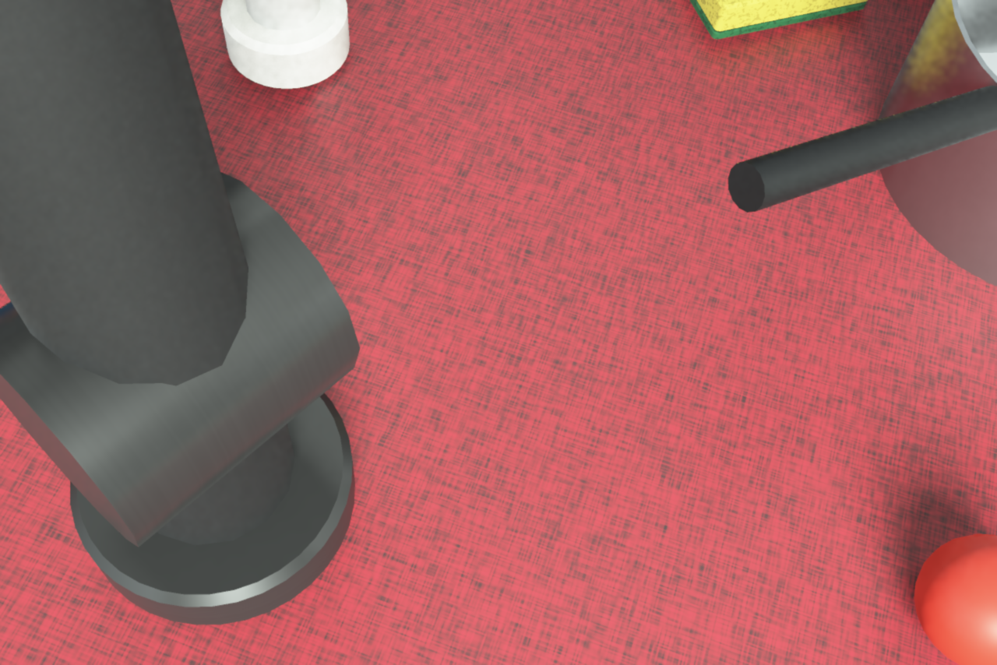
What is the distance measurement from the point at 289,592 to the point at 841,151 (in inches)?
12.17

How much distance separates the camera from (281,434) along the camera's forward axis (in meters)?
0.448

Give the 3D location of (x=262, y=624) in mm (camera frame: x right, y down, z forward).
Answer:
(-106, 130, 485)

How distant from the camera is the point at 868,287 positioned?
0.603 metres

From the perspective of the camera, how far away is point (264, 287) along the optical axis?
1.207ft

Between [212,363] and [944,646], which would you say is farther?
[944,646]

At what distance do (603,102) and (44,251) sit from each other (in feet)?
1.418

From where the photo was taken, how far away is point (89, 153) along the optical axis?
0.265 meters

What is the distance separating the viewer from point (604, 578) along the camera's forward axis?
506mm

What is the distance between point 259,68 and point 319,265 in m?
0.297

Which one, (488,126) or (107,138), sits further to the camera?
(488,126)

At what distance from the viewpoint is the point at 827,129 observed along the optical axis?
66.2 cm

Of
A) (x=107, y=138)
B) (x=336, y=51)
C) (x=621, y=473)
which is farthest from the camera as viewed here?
(x=336, y=51)

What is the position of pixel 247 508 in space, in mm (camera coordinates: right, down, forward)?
(-104, 73, 451)

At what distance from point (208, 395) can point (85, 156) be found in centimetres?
11.4

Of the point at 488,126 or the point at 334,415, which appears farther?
the point at 488,126

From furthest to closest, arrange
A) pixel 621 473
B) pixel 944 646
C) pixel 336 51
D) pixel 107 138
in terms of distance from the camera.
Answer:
pixel 336 51 > pixel 621 473 > pixel 944 646 > pixel 107 138

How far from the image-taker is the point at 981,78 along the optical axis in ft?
1.765

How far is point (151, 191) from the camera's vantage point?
0.942 feet

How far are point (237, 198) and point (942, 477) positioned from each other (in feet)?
1.231

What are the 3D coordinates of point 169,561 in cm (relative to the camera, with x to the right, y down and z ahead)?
(-14.0, 9.7, 46.1)

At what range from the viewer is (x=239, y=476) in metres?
0.425

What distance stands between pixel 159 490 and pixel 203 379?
40 mm
